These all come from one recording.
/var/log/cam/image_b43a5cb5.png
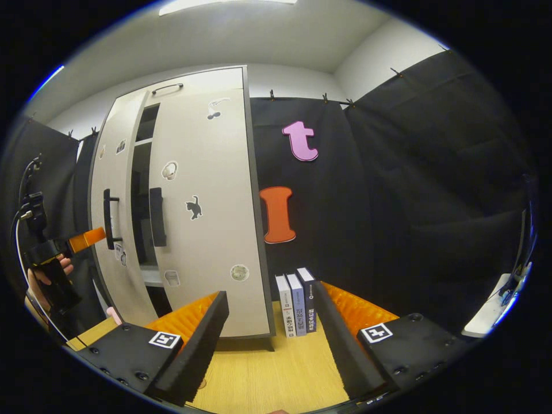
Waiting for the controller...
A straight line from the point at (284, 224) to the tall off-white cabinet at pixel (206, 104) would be 71.4 cm long.
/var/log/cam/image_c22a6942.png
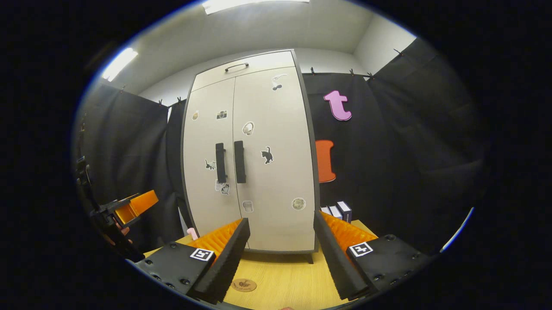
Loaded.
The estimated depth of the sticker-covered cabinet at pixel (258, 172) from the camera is 42.7 cm.
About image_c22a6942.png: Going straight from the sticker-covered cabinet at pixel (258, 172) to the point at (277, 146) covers 10.8 cm.
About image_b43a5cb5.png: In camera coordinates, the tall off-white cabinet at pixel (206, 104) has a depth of 41.7 cm.
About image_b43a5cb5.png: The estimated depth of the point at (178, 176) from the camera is 38.9 cm.
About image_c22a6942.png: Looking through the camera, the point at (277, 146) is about 42.4 cm away.
